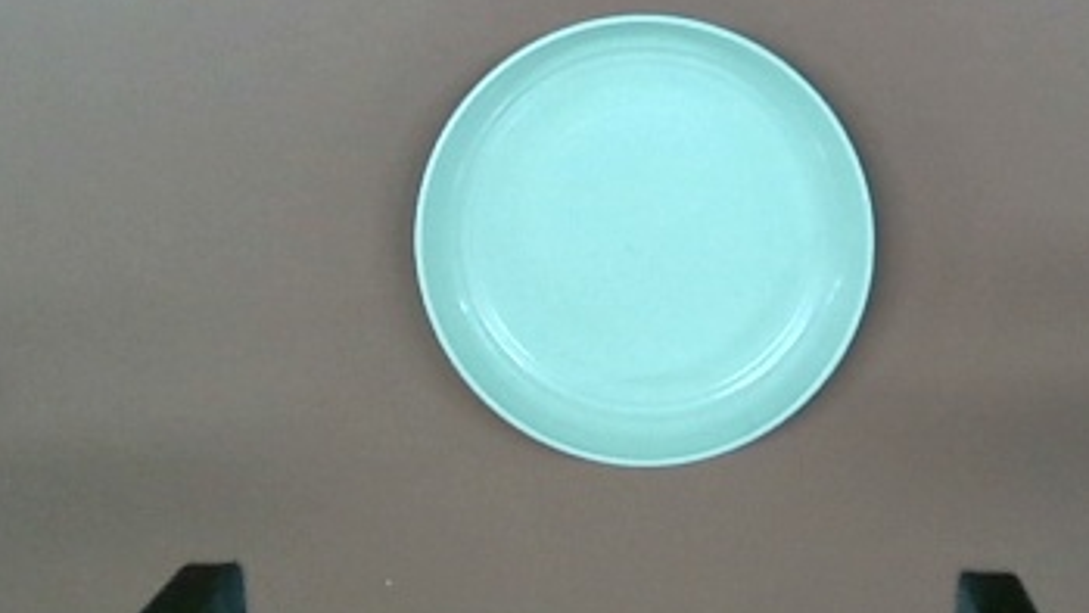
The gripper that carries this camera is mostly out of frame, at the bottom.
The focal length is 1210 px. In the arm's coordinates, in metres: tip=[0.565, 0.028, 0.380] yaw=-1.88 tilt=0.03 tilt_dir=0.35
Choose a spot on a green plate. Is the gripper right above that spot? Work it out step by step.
Green plate: at (645, 241)
Spot straight below the gripper: (675, 215)
Offset right in the image ~ -0.013 m
Offset up in the image ~ -0.012 m
Image right, in the arm's axes = (cos(yaw), sin(yaw)) = (cos(-1.88), sin(-1.88)) = (-0.304, -0.953)
Image up, in the arm's axes = (-sin(yaw), cos(yaw)) = (0.953, -0.304)
Move = offset right * image right + offset up * image up = -0.013 * (-0.304, -0.953) + (-0.012) * (0.953, -0.304) = (-0.007, 0.016) m
Target = tip + move = (0.565, 0.028) + (-0.007, 0.016) = (0.558, 0.044) m
Length of the move = sqrt((-0.007)**2 + 0.016**2) = 0.017 m
Lined up (within 0.02 m)? 0.017 < 0.02, so yes
